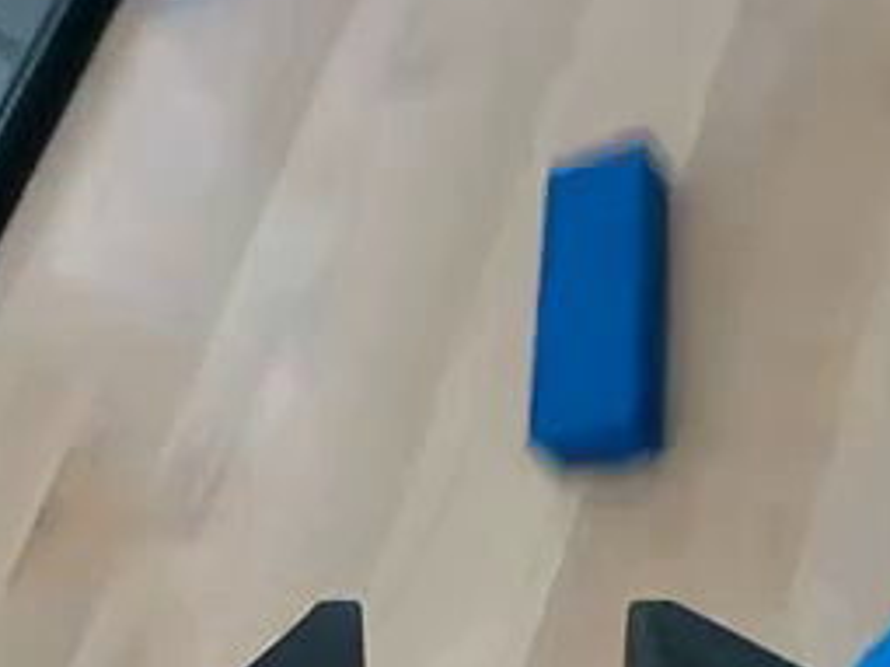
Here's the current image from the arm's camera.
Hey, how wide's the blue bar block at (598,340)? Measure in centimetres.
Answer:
Somewhere near 2.7 cm.
